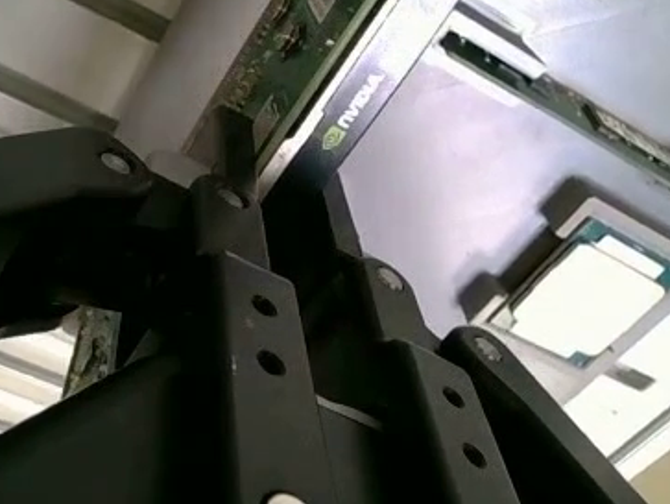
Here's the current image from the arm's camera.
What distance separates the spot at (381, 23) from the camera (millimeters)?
approx. 124 millimeters
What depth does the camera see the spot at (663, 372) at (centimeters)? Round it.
approx. 33 centimeters
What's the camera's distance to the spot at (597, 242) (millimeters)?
approx. 259 millimeters
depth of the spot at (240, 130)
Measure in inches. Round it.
approx. 6 inches
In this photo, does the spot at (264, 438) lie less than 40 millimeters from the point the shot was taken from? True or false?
false
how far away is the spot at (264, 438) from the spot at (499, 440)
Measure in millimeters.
approx. 50 millimeters
